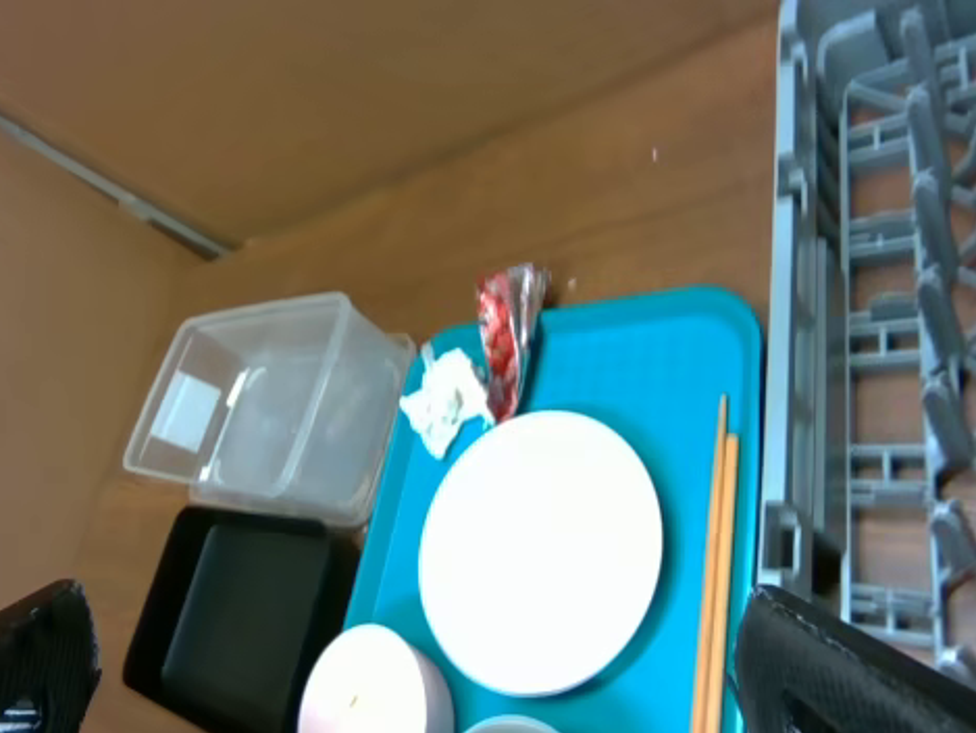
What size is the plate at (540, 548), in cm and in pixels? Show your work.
True size ≈ 18.8 cm
Opposite edges: (495, 691), (586, 416)
Apparent size = sqrt((586 - 495)^2 + (691 - 416)^2) = 290 px
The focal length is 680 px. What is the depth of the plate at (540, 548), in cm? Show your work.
Distance = focal length * true size / apparent size = 680 * 18.8 / 290 = 44.1 cm
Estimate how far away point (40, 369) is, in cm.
97.1
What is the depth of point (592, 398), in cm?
48.9
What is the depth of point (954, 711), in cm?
6.1
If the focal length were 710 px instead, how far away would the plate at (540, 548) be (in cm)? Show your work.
Distance = focal length * true size / apparent size = 710 * 18.8 / 290 = 46.0 cm
